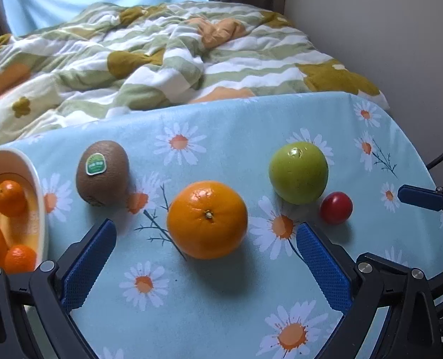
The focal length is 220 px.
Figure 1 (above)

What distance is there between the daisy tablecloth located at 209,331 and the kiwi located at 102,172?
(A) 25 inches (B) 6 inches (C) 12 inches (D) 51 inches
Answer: B
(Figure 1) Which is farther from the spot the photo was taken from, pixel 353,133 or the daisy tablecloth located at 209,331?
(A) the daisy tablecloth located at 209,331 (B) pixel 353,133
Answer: B
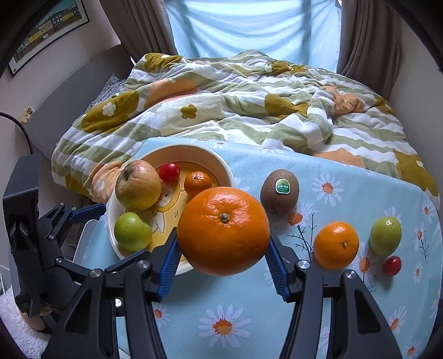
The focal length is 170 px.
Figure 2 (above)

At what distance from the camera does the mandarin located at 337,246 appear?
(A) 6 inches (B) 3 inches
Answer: A
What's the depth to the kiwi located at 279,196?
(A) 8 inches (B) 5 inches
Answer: A
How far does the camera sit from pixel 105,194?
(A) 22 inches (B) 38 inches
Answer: A
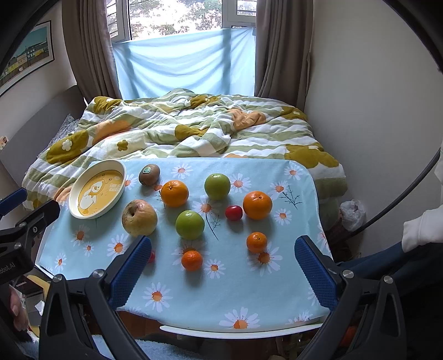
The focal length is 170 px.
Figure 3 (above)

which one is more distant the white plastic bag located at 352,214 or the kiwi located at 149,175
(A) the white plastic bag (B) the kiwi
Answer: A
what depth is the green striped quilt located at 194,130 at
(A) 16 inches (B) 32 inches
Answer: B
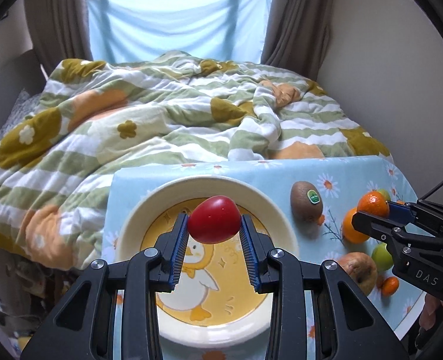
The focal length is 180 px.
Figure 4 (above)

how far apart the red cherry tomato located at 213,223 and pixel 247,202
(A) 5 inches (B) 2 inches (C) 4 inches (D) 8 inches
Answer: A
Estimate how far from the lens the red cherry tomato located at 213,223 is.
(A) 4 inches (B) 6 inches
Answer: A
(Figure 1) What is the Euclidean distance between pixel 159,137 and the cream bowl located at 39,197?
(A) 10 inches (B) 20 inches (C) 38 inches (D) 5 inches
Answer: D
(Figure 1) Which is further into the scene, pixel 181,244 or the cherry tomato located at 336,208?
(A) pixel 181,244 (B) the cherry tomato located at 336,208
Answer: B
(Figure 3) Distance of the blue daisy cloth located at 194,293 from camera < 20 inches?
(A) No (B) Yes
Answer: B
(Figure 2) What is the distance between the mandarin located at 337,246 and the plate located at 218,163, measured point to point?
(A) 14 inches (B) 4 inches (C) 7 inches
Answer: C
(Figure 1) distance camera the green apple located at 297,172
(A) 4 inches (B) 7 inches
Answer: B
